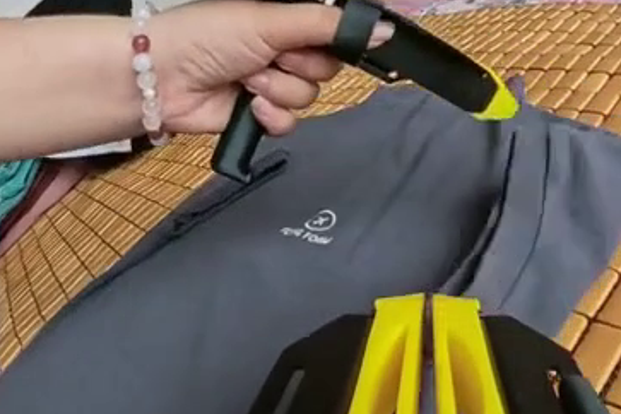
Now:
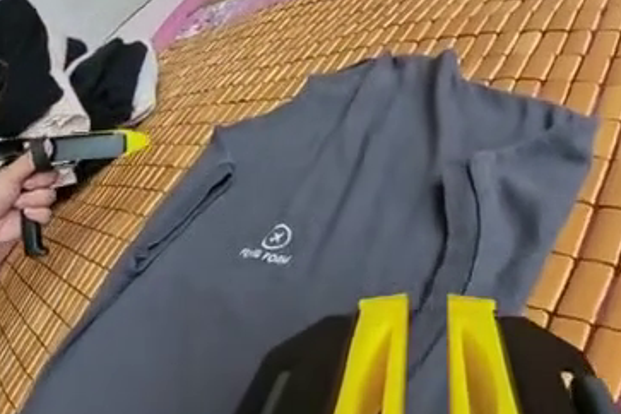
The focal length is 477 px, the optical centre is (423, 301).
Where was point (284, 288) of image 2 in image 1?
[320, 269]
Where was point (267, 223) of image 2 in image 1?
[313, 207]
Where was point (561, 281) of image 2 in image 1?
[605, 292]
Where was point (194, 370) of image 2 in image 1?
[212, 330]
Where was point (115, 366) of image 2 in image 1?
[132, 318]
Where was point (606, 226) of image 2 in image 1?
out of view
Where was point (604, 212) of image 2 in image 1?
out of view
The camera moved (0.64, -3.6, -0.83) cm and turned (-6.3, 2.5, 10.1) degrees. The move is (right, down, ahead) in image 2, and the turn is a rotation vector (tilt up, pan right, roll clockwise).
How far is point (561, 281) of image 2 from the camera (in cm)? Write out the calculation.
In image 1: (605, 292)
Lens distortion: too large to triangulate
Depth: about 24.6 cm
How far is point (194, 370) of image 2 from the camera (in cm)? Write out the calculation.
In image 1: (212, 330)
Lens distortion: too large to triangulate
Depth: about 31.2 cm
